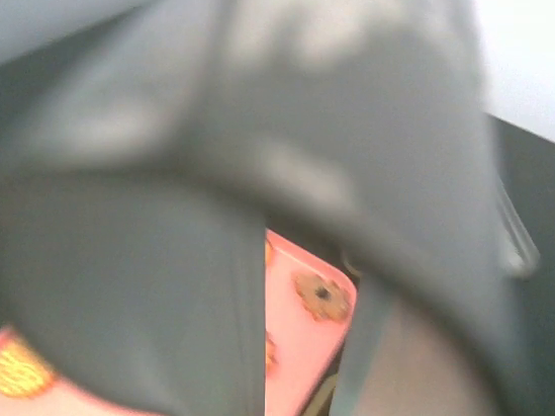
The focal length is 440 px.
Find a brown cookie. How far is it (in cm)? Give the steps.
Position in the image: (325, 297)
Endpoints: (300, 297), (348, 297)
Size in pixels = 348 - 300 = 48 px
Actual size ≈ 4.1 cm
Depth = focal length · actual size / size in pixels = 440 · 4.1 / 48 = 37.6 cm
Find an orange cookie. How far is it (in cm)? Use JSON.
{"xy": [24, 375], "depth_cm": 31.5}
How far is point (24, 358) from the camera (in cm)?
32.3
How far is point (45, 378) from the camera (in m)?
0.315
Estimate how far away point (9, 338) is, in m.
0.338
